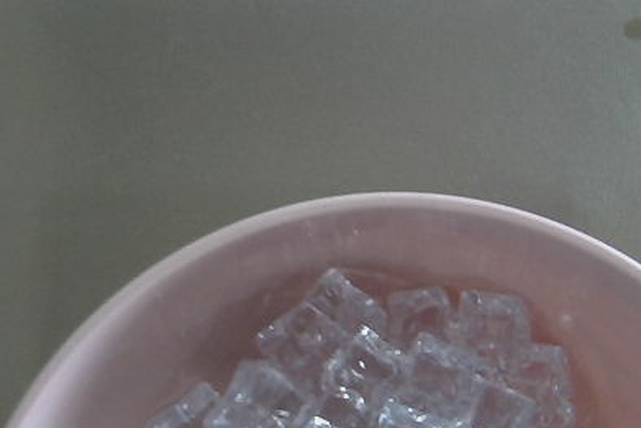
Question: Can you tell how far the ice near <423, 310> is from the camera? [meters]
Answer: The depth is 0.231 m.

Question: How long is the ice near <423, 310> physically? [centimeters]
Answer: It's about 2.0 cm long.

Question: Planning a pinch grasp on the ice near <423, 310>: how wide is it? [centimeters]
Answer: roughly 1.4 cm

